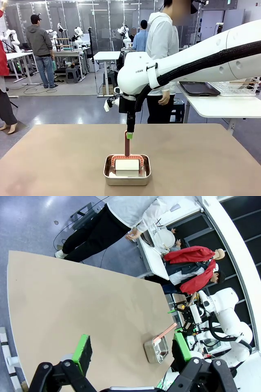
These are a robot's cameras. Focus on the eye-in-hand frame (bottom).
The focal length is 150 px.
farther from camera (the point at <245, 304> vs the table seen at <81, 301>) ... point at <245, 304>
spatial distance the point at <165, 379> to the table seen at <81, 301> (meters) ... 0.969
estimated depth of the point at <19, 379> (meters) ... 0.751
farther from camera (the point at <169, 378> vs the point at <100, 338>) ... point at <169, 378>
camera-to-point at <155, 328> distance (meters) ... 0.839
